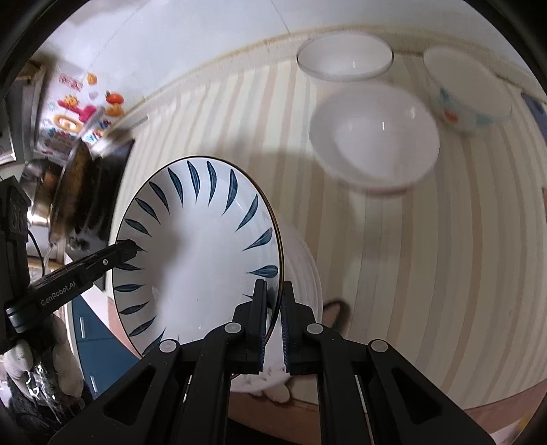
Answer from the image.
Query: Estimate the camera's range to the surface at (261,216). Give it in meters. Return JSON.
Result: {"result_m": 0.142}
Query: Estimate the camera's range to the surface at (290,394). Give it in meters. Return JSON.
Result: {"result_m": 0.184}
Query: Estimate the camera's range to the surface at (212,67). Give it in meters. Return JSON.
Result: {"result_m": 0.288}
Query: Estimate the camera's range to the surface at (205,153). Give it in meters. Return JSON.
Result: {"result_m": 0.289}
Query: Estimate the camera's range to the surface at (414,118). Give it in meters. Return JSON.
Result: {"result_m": 0.134}
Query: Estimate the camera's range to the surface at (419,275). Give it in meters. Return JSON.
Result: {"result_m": 0.157}
